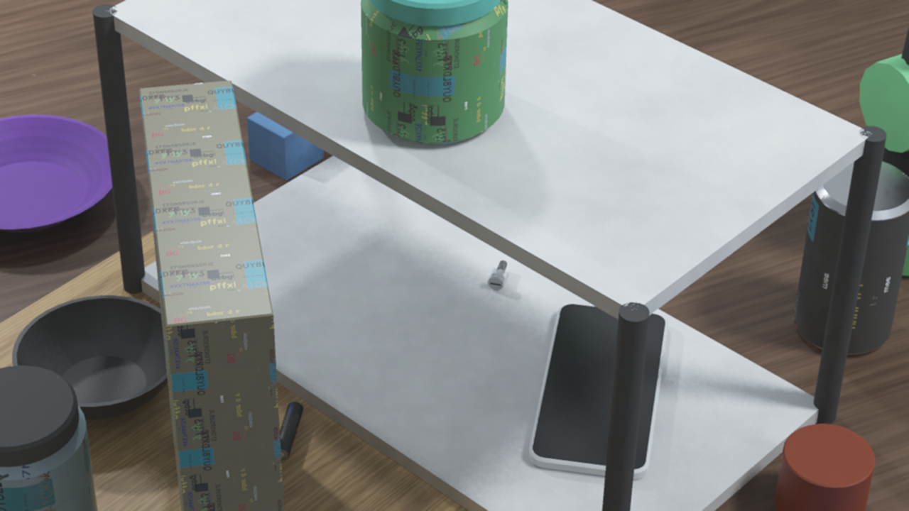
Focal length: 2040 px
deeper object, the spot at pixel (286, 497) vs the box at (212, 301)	The spot at pixel (286, 497).
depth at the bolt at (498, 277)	139 centimeters.
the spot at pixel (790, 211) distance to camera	149 centimeters.
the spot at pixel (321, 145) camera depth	118 centimeters.
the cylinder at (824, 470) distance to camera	122 centimeters.
